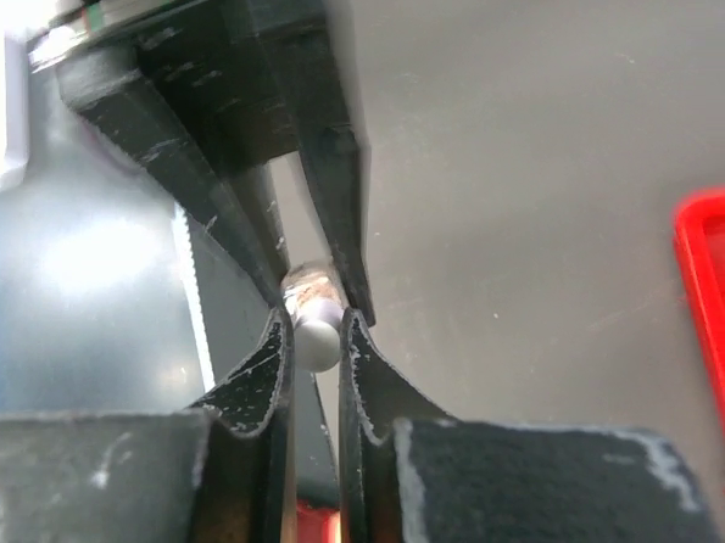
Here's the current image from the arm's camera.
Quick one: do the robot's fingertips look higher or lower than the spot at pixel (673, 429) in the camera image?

Higher

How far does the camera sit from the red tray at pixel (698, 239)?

Approx. 13.4 inches

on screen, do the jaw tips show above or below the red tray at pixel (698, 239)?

Below

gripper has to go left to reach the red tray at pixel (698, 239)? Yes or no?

No

